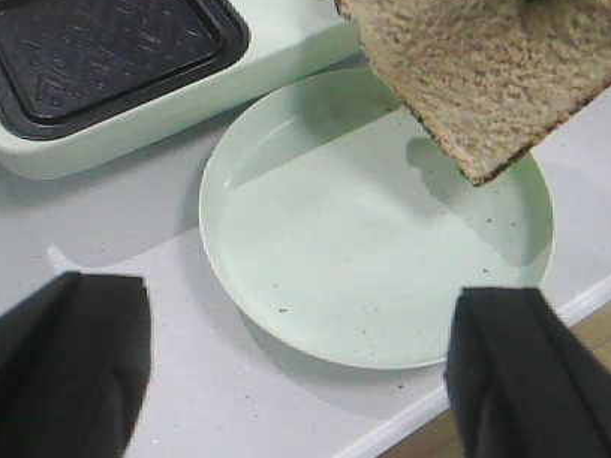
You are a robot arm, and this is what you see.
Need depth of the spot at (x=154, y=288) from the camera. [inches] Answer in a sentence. The distance between the lens and the spot at (x=154, y=288) is 15.1 inches.
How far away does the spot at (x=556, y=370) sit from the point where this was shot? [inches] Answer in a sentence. The spot at (x=556, y=370) has a depth from the camera of 3.6 inches.
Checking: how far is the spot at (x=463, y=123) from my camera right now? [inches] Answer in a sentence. Measured from the camera, the spot at (x=463, y=123) is 13.6 inches away.
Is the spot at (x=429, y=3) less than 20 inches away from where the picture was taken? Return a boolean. true
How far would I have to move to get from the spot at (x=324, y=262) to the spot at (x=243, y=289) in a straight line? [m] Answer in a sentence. The distance from the spot at (x=324, y=262) to the spot at (x=243, y=289) is 0.045 metres.
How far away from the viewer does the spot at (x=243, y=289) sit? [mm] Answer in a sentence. Measured from the camera, the spot at (x=243, y=289) is 375 millimetres away.
